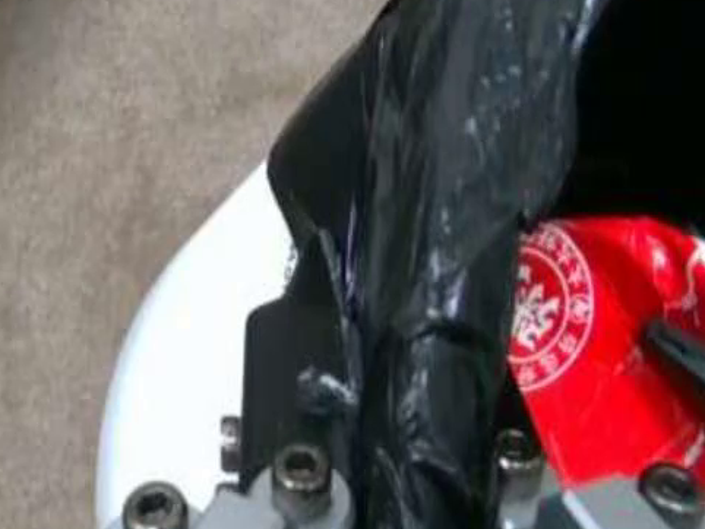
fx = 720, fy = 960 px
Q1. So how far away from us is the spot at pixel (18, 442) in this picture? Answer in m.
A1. About 0.413 metres

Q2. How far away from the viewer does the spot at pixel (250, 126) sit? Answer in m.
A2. About 0.537 metres

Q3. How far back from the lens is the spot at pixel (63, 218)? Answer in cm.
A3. About 47.4 centimetres

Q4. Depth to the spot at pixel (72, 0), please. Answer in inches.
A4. About 21.8 inches

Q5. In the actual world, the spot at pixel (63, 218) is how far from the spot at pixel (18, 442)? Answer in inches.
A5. About 4.8 inches

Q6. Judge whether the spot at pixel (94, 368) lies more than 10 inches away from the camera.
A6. Yes

